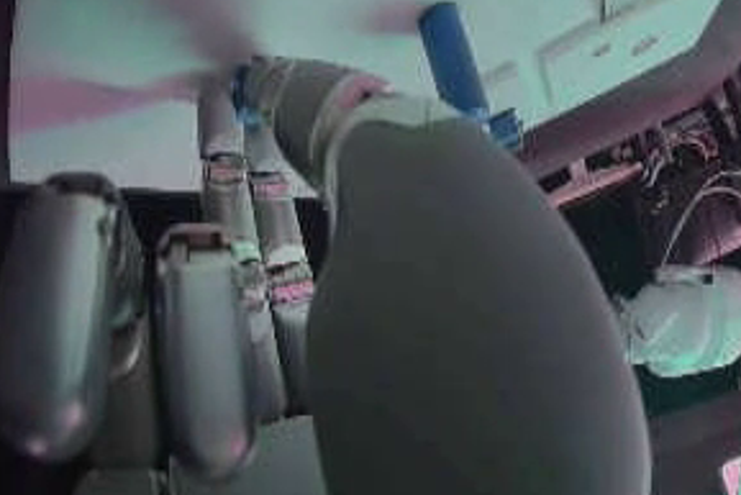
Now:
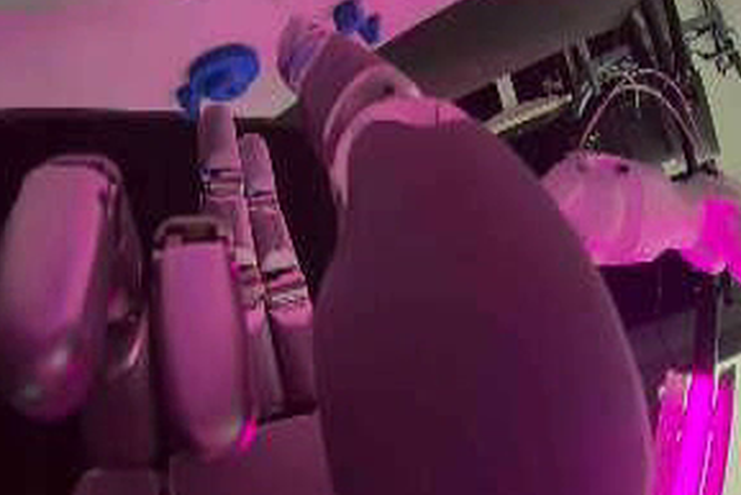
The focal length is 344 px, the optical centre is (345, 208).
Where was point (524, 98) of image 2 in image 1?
[594, 168]
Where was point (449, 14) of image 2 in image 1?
[573, 113]
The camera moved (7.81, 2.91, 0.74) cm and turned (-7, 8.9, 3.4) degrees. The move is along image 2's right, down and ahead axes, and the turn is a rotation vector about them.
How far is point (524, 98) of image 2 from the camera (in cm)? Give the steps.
In image 1: (594, 168)
Lens distortion: too large to triangulate
Estimated depth ~ 154.3 cm
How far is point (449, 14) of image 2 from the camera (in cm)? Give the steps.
In image 1: (573, 113)
Lens distortion: too large to triangulate
Estimated depth ~ 33.4 cm
